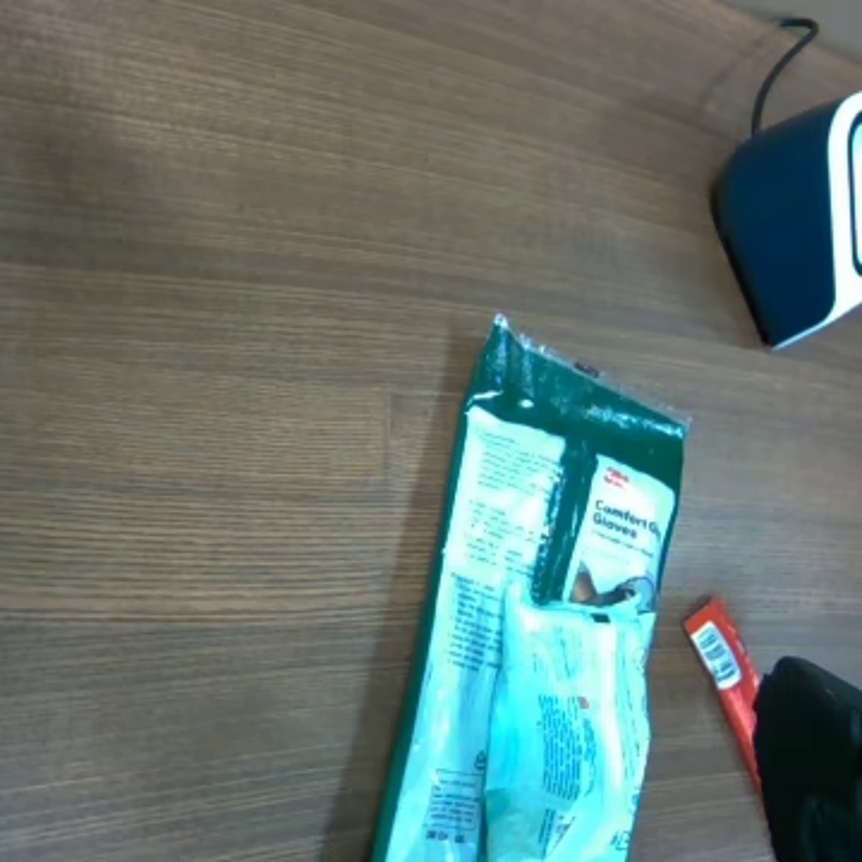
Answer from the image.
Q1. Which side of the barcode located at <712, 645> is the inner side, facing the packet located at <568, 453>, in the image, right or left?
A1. left

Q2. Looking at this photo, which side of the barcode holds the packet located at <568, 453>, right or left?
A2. left

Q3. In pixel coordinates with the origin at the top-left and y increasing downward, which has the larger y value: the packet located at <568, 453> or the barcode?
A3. the barcode

